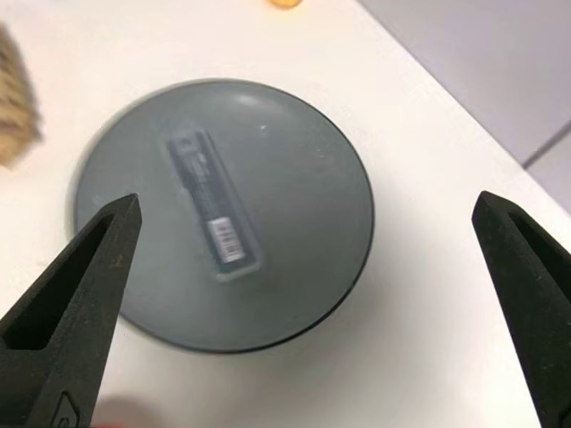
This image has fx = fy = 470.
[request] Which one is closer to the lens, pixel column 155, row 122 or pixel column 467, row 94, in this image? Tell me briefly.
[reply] The nearer one is pixel column 155, row 122.
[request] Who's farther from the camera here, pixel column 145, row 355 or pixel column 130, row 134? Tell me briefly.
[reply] It would be pixel column 130, row 134.
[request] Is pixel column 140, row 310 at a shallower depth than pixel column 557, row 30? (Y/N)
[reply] Y.
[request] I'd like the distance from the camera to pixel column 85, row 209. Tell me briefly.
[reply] It's 35.2 cm away.
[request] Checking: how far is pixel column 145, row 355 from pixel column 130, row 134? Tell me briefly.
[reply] About 18.5 cm.
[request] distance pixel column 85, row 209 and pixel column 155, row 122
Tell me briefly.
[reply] Around 10.1 cm.
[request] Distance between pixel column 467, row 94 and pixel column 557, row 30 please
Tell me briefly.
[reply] About 10.6 cm.
